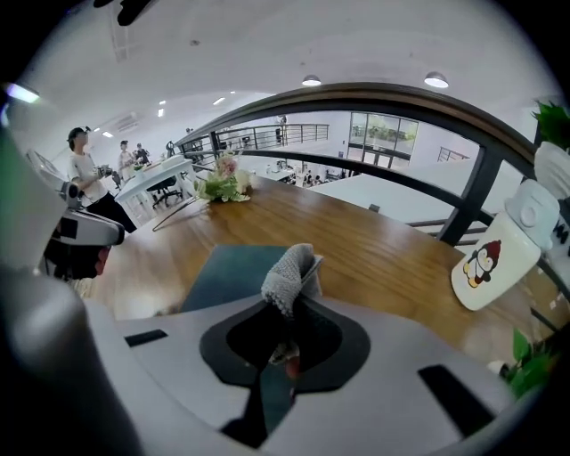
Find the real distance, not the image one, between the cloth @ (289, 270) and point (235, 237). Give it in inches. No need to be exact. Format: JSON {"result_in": 6}
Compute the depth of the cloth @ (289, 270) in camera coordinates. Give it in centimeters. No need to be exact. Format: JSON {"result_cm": 10}
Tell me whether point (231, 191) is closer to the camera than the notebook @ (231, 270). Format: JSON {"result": false}
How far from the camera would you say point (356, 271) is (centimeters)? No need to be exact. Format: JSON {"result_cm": 16}
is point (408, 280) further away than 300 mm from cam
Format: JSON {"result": false}
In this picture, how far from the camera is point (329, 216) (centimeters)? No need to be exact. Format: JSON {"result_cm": 26}
